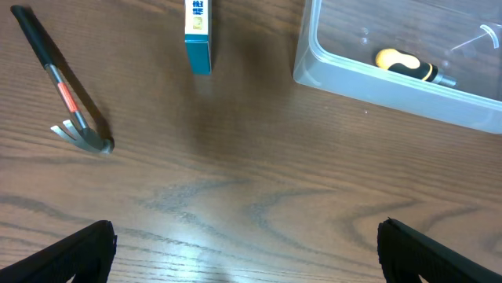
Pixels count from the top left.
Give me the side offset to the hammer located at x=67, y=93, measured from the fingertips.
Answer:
Looks like 18.5 cm to the left.
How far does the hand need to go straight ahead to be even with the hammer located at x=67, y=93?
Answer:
Around 17.5 cm forward.
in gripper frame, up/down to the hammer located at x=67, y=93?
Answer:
Just 0.4 cm up.
